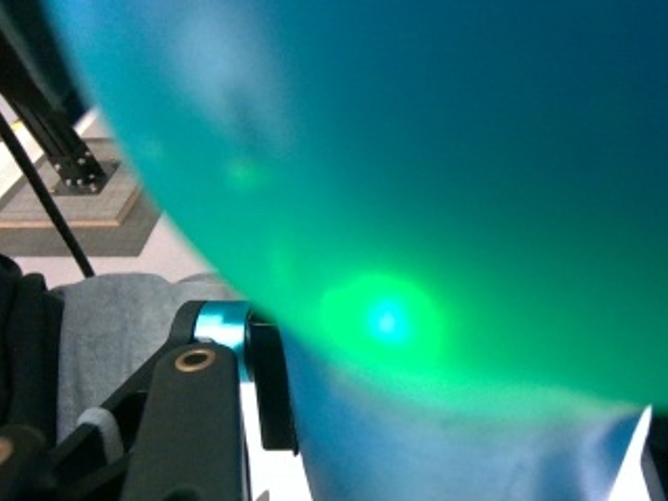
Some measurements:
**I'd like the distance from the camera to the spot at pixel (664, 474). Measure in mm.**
The camera is 62 millimeters from the spot at pixel (664, 474).

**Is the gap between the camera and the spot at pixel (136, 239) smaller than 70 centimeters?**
no

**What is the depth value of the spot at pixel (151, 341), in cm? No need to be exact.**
Close to 36 centimeters.

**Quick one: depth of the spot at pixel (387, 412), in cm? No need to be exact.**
Looks like 6 centimeters.

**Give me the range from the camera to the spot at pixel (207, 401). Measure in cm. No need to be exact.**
It's about 7 centimeters away.

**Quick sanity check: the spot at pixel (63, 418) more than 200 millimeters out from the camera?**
yes

